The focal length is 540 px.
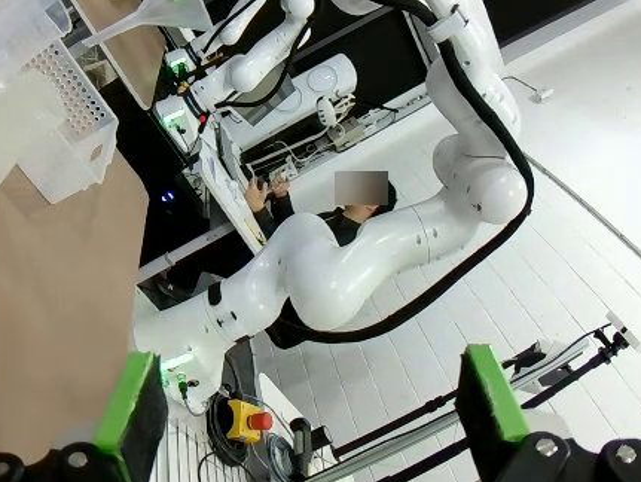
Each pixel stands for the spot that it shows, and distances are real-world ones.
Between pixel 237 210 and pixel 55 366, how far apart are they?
5.287 ft

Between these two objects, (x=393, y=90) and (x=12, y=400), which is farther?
(x=393, y=90)

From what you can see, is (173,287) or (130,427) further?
(173,287)

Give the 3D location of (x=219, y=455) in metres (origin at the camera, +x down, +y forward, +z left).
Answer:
(0.418, 0.980, 0.194)

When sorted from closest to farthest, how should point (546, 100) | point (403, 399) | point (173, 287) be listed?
1. point (403, 399)
2. point (173, 287)
3. point (546, 100)

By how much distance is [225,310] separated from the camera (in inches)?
34.73

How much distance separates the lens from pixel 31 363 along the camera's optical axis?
43.2 cm

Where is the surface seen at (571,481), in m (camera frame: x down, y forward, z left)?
(0.049, 0.093, -0.050)

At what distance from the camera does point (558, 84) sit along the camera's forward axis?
3840mm

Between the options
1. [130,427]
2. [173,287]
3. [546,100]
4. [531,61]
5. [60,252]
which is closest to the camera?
[130,427]

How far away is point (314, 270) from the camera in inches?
32.69

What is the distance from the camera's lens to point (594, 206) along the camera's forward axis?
2.798 metres

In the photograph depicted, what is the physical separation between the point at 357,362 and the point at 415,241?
2253mm

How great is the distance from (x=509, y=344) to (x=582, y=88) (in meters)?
2.233

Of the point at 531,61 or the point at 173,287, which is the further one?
the point at 531,61

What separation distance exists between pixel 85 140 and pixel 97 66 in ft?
3.946

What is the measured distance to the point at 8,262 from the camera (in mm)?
468

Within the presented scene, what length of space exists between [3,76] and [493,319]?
8.574 feet

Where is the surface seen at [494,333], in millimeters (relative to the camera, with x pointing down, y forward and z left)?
(482, 2644, -889)

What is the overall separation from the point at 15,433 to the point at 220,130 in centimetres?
233.6

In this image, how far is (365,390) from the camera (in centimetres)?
281.6

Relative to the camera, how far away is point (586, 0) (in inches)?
170.09

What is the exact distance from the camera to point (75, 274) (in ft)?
1.920
